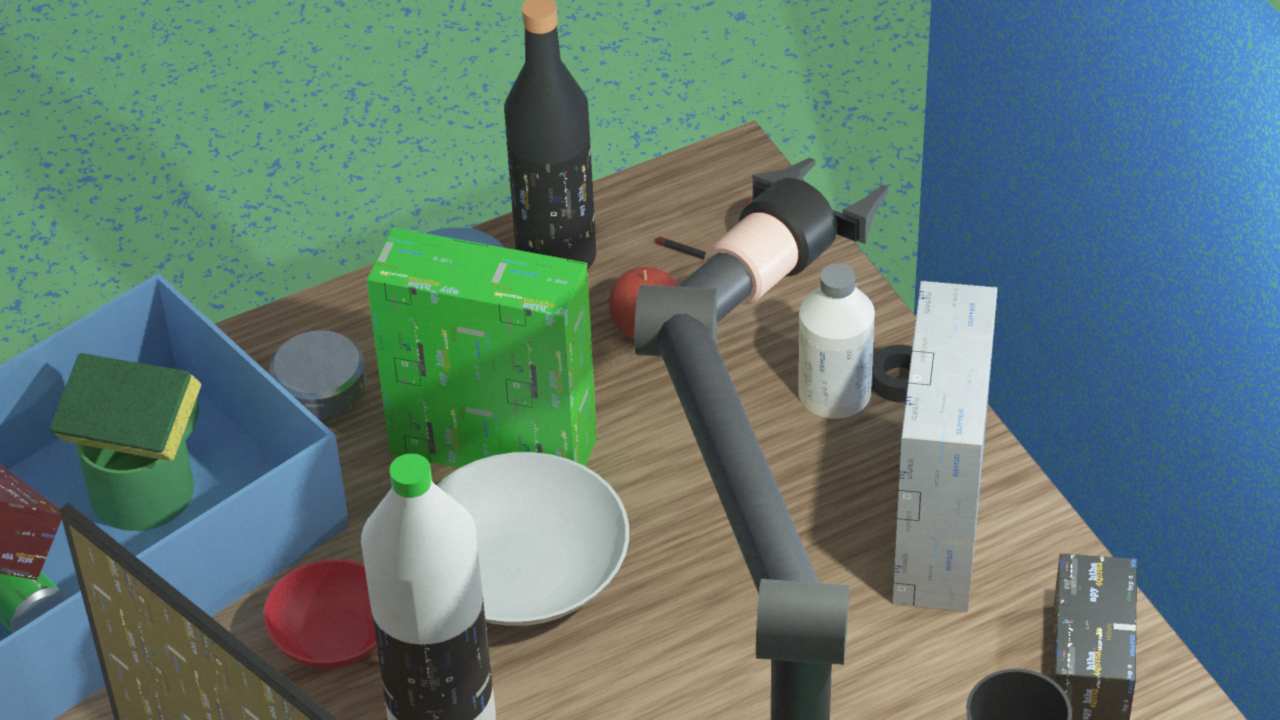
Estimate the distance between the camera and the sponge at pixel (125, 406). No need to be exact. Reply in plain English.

Close to 2.5 metres.

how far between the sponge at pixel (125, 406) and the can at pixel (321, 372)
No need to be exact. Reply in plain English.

I get 0.2 metres.

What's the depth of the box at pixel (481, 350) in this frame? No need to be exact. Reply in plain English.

It's roughly 2.5 metres from the lens.

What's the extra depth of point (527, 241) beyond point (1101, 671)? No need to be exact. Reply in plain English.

Point (527, 241) is 0.4 metres farther back.

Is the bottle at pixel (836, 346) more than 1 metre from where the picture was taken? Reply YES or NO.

YES.

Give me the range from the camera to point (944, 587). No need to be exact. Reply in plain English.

About 2.5 metres.

